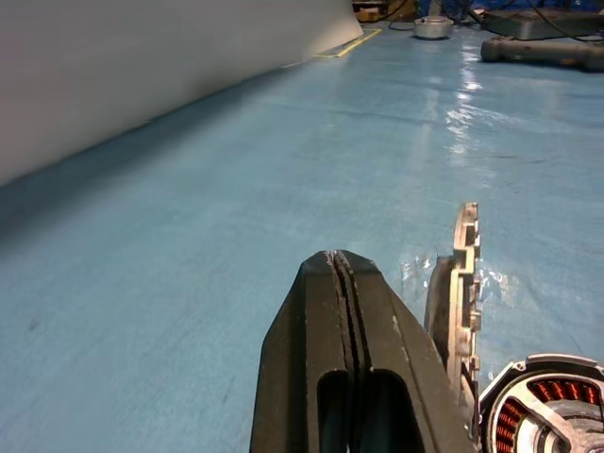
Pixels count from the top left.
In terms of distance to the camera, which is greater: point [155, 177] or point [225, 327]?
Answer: point [155, 177]
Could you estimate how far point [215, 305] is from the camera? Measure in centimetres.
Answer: 24.1
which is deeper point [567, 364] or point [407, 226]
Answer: point [407, 226]
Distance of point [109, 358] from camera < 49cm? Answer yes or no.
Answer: Yes.
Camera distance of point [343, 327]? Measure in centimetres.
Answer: 7.1
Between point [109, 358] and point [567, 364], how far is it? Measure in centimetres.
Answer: 23.6
